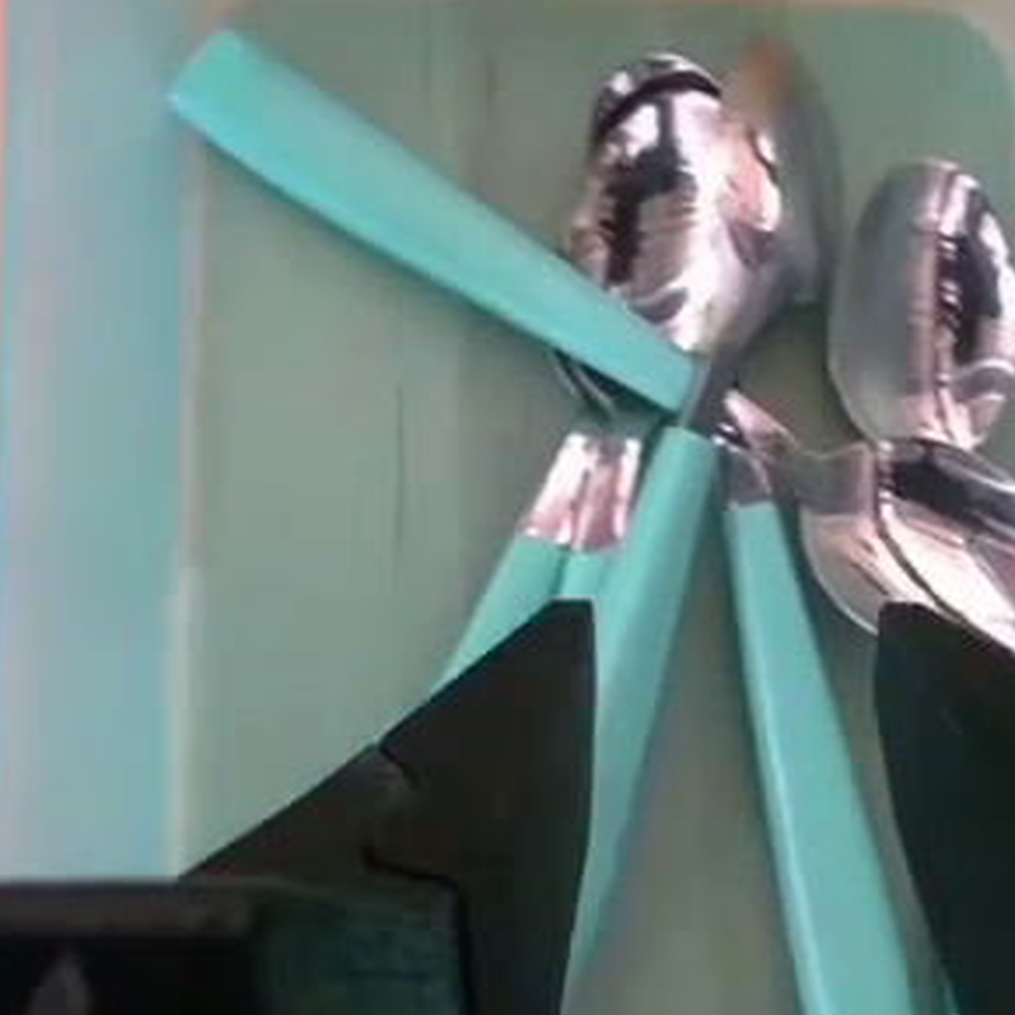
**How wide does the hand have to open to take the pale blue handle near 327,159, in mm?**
16 millimeters

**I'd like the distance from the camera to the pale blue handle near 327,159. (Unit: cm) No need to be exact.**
20 centimeters

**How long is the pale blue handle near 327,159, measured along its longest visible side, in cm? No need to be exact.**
11 centimeters

